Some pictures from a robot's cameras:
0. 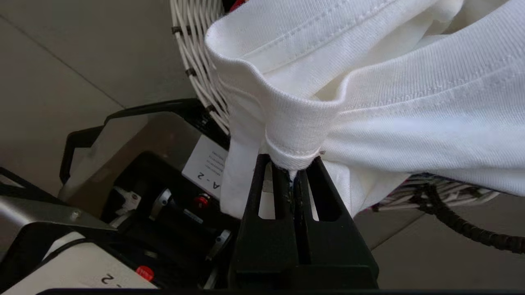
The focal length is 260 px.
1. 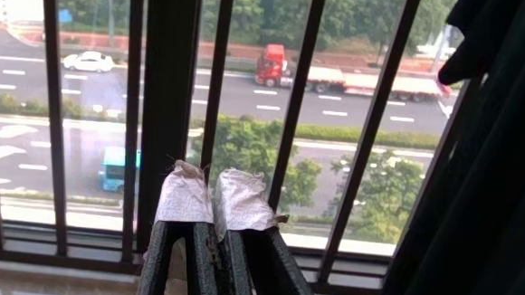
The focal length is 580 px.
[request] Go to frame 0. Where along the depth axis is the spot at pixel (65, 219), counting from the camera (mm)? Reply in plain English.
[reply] The spot at pixel (65, 219) sits 312mm from the camera.
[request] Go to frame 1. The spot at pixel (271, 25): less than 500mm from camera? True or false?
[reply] false
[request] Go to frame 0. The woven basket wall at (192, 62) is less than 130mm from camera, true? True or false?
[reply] false
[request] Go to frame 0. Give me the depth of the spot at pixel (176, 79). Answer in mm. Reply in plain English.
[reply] The depth of the spot at pixel (176, 79) is 663mm.
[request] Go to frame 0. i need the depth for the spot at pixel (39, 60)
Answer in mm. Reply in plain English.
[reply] From where the picture was taken, the spot at pixel (39, 60) is about 747mm away.
